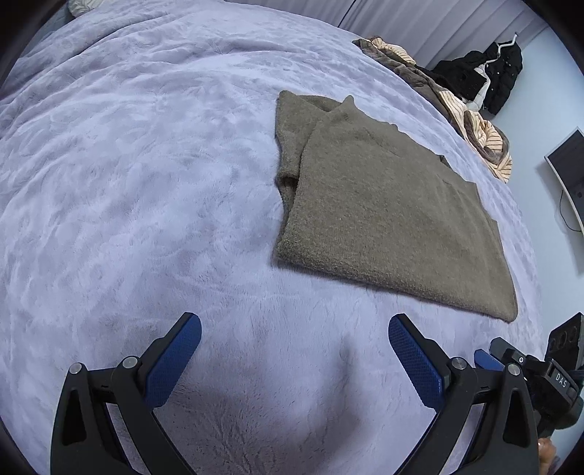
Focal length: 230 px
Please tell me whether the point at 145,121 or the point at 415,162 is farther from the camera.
the point at 415,162
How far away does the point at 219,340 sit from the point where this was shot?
approximately 11.7 cm
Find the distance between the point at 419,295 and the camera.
approximately 17.9 cm
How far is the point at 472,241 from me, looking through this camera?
approximately 24.6 cm
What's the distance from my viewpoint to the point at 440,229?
approximately 21.8 cm
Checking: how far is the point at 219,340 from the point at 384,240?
approximately 15.2 cm
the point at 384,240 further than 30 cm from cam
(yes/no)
no
